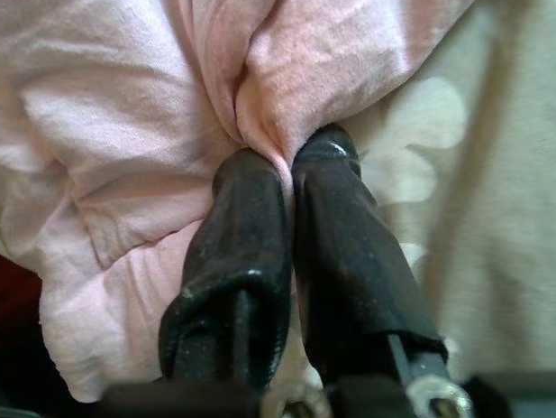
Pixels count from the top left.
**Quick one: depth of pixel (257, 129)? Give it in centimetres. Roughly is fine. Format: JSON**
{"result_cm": 8}

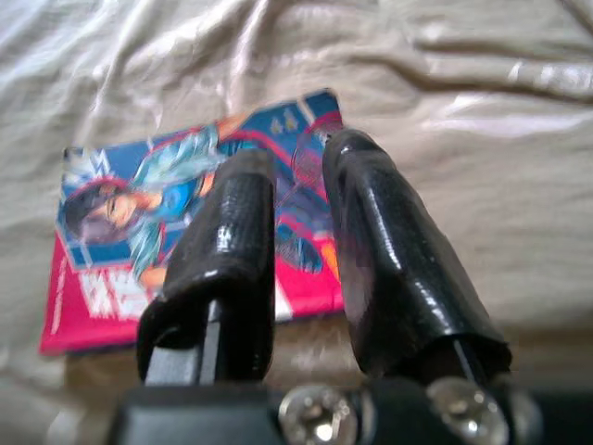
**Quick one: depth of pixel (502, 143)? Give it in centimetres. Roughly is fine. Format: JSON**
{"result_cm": 23}

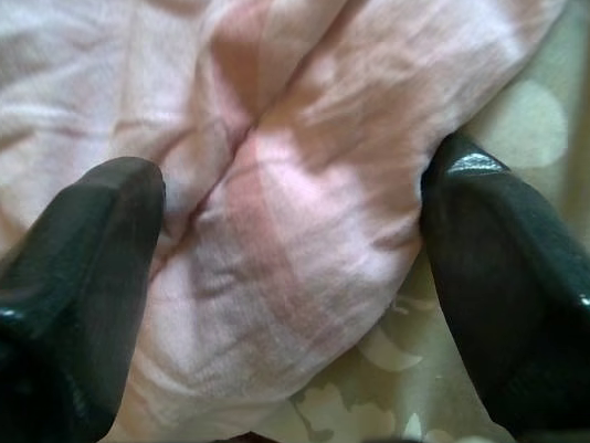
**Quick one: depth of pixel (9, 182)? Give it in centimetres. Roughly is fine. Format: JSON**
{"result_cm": 10}

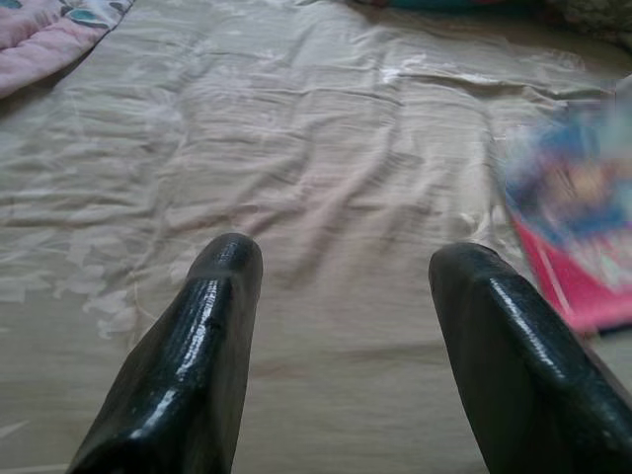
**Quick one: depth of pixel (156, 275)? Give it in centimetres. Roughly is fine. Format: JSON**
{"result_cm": 31}

